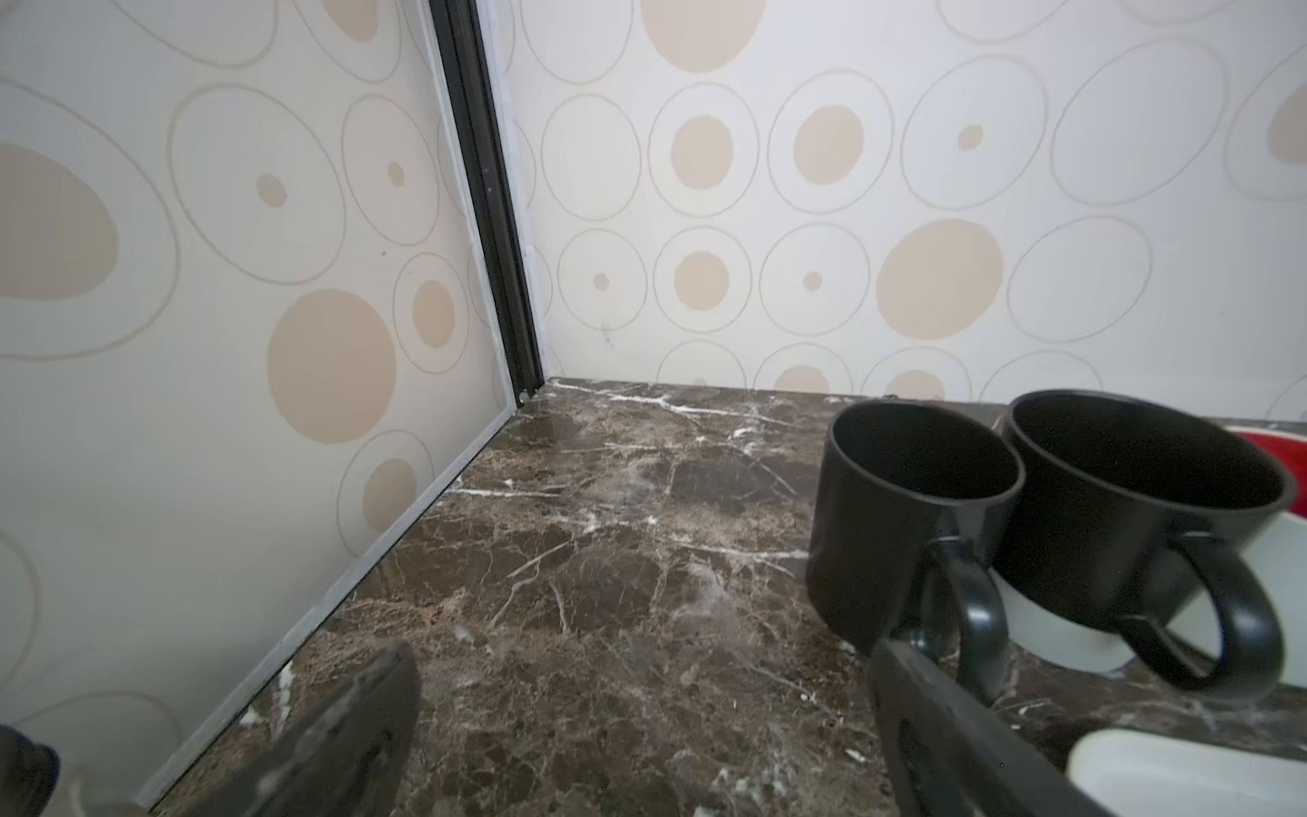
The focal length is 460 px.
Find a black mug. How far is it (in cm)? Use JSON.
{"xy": [1100, 506], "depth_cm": 17.7}
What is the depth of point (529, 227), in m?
0.500
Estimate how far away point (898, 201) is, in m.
0.411
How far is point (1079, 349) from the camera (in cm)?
42.7
